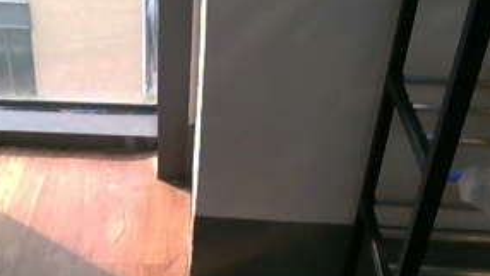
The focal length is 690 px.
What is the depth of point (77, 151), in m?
1.125
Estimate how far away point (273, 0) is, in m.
0.609
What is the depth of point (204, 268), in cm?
80.6
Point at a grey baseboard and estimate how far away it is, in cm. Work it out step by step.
Pixel: (235, 251)
Endpoints: (191, 249), (344, 258)
Apparent size = √((344 − 191)² + (258 − 249)²) = 153 px
Physical size ≈ 17.5 cm
Depth = focal length × physical size ÷ apparent size = 690 × 17.5 ÷ 153 = 78.9 cm
